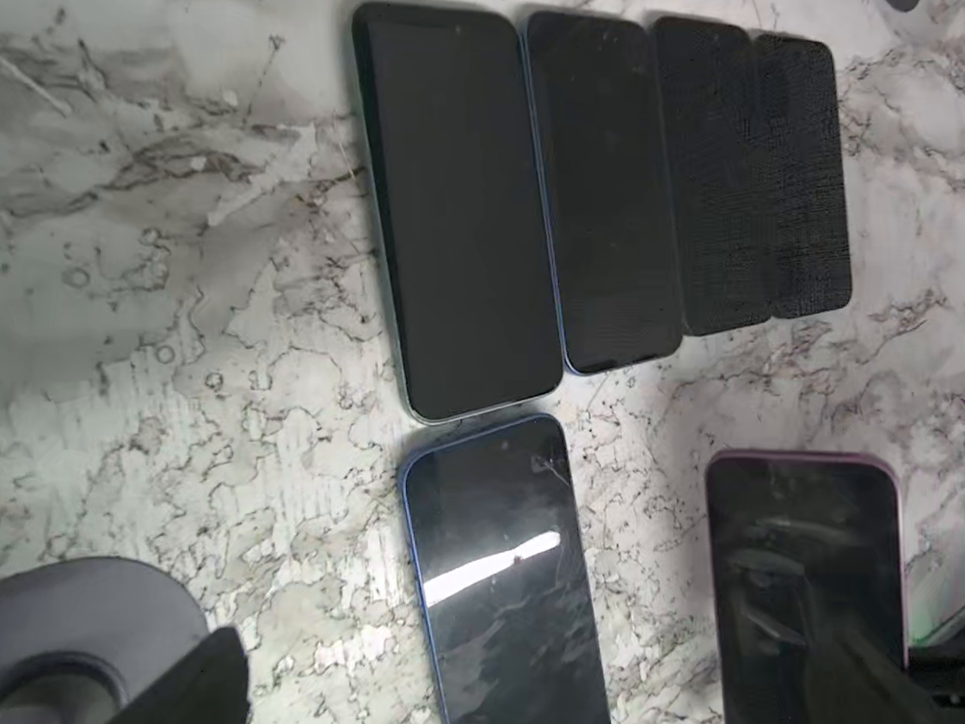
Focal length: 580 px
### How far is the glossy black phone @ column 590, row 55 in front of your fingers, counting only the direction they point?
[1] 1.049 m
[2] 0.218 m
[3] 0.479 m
[2]

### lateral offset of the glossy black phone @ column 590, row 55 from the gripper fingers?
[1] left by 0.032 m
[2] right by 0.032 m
[2]

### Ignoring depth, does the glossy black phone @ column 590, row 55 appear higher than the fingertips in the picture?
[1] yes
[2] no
[1]

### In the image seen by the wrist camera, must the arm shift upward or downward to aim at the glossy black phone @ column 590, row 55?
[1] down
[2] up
[2]

